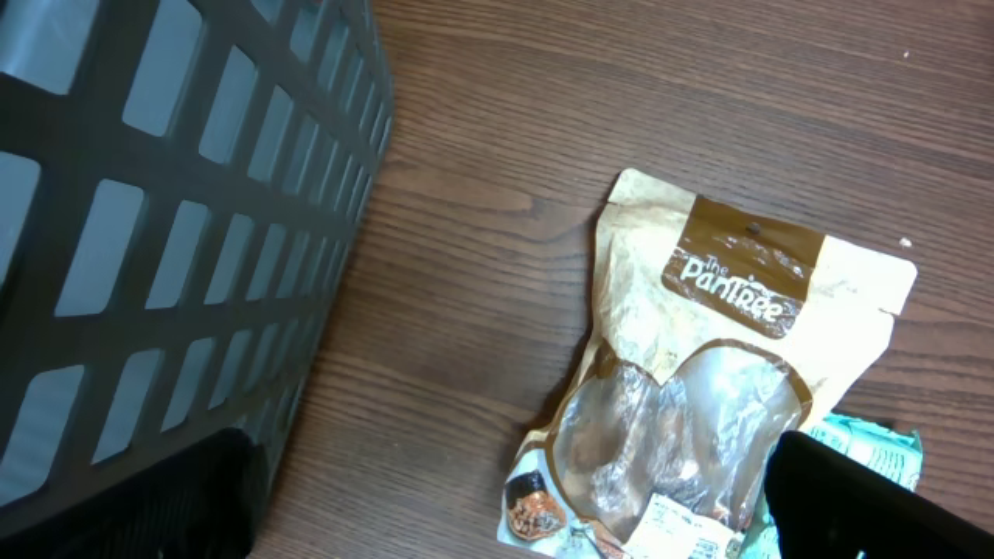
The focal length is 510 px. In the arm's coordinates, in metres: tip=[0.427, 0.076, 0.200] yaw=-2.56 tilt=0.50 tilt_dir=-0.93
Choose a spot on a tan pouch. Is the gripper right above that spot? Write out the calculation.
Tan pouch: at (747, 305)
Going straight down, the gripper lands at: (509, 355)
Error right in the picture ≈ 0.130 m
Error up in the picture ≈ 0.032 m
Picture right, in the arm's axes = (cos(yaw), sin(yaw)) = (cos(-2.56), sin(-2.56)) = (-0.836, -0.549)
Picture up, in the arm's axes = (-sin(yaw), cos(yaw)) = (0.549, -0.836)
Move = error right * picture right + error up * picture up = 0.130 * (-0.836, -0.549) + 0.032 * (0.549, -0.836) = (-0.091, -0.098) m
New position = tip + move = (0.427, 0.076) + (-0.091, -0.098) = (0.336, -0.022) m
Length of the move = sqrt((-0.091)^2 + (-0.098)^2) = 0.134 m
Lined up (within 0.02 m)? 0.134 >= 0.02, so no
